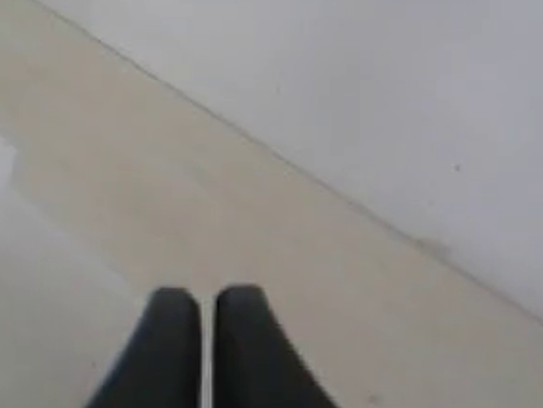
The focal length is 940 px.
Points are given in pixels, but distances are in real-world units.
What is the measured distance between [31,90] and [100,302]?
16.5cm

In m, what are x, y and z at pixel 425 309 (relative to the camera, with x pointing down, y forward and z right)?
(0.059, 0.551, 0.087)

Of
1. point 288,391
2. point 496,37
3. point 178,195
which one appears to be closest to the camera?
point 288,391

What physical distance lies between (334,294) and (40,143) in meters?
0.19

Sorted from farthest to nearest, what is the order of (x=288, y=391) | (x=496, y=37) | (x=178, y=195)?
(x=178, y=195), (x=496, y=37), (x=288, y=391)

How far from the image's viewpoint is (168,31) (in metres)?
0.59

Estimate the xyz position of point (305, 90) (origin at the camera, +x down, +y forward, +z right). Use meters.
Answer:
(-0.068, 0.561, 0.021)

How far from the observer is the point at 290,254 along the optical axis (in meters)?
0.55

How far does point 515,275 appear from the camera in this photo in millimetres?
562

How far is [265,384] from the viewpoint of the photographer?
0.309ft

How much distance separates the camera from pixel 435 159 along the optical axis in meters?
0.54

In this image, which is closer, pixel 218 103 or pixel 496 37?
pixel 496 37

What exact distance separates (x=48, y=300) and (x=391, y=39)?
0.745 ft

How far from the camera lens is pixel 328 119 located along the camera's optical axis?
56.4 centimetres

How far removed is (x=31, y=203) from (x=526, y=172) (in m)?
0.27

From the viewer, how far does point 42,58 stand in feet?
1.98

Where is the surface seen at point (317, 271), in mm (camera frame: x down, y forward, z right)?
(38, 547, 26)

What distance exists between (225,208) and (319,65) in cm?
10.1

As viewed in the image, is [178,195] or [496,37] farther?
[178,195]

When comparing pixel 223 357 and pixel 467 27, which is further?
pixel 467 27

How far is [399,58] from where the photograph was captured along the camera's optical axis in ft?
1.68

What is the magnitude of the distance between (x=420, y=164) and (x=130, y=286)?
0.18 m

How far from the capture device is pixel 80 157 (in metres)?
0.55
